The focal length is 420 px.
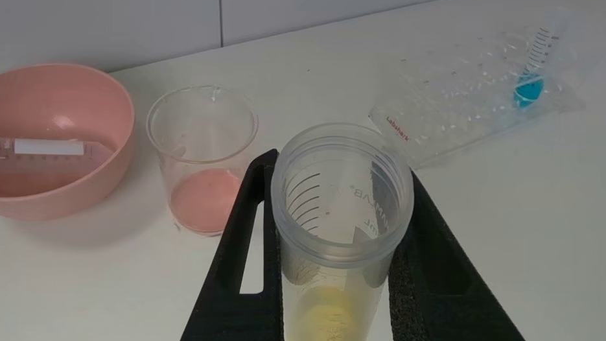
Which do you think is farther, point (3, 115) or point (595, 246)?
point (595, 246)

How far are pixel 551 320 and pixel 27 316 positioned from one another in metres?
0.423

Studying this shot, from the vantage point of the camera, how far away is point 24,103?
36.9 centimetres

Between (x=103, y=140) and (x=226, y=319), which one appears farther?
(x=103, y=140)

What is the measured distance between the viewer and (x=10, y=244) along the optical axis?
0.344m

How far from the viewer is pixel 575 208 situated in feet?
1.409

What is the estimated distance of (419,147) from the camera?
0.452 meters

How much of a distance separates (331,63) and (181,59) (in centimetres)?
18.3

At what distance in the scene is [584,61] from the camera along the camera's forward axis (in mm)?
588

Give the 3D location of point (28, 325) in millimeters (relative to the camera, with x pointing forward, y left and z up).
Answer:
(307, 208, -117)

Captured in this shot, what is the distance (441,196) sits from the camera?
420 millimetres

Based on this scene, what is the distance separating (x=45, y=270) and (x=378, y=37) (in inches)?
18.56

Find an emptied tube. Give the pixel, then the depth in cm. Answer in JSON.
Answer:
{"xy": [29, 152], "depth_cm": 32.8}

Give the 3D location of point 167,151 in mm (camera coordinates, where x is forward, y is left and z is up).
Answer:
(300, 98, 14)

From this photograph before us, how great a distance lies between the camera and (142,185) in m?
0.392

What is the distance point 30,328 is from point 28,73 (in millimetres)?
214

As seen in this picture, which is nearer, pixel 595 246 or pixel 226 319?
pixel 226 319

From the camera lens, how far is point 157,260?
34.9 centimetres
